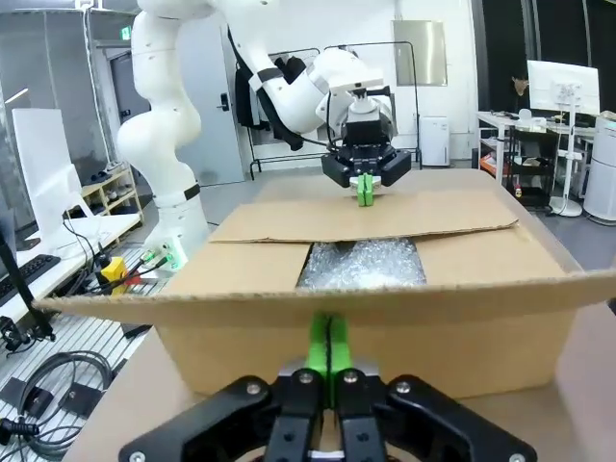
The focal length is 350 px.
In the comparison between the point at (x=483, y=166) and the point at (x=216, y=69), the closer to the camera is the point at (x=483, y=166).
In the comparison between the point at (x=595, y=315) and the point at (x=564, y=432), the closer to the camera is the point at (x=564, y=432).
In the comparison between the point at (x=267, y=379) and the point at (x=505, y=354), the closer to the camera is the point at (x=505, y=354).
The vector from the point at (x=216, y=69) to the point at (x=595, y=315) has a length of 393.6 centimetres.
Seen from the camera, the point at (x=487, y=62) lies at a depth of 316.7 centimetres.
